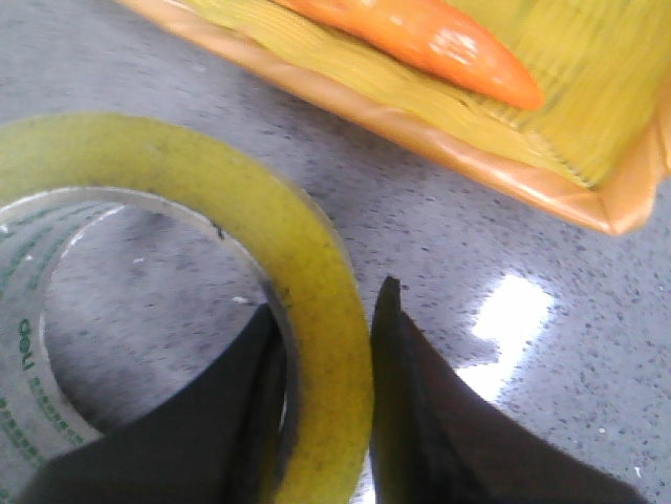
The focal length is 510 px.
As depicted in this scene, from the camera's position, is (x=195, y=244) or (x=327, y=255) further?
(x=195, y=244)

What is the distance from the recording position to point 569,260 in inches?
9.14

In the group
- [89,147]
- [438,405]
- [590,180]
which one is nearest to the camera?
[438,405]

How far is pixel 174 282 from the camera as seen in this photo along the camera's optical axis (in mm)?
257

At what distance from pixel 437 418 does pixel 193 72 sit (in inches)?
9.41

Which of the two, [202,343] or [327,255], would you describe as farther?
[202,343]

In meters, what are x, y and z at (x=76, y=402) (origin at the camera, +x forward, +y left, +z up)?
(0.259, 0.130, -0.087)

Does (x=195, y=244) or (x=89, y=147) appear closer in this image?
(x=89, y=147)

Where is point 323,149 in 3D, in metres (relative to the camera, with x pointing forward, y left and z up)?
(0.253, 0.006, 0.039)

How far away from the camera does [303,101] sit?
10.11 inches

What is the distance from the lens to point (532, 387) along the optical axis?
23.0cm

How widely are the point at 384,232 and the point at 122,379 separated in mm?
149

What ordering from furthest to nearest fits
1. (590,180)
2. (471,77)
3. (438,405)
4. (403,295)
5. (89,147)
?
1. (403,295)
2. (471,77)
3. (590,180)
4. (89,147)
5. (438,405)

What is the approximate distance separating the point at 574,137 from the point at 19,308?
187 millimetres

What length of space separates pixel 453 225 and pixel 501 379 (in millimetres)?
72

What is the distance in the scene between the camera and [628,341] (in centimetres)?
22.6

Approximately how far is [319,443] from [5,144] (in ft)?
0.277

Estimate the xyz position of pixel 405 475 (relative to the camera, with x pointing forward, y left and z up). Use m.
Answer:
(0.081, -0.011, -0.038)

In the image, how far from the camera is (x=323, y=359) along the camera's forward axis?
0.103 m

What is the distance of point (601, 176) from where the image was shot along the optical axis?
0.164 metres

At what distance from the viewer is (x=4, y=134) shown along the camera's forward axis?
0.328 feet

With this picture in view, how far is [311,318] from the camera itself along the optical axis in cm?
10.4

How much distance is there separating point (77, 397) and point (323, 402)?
0.679ft
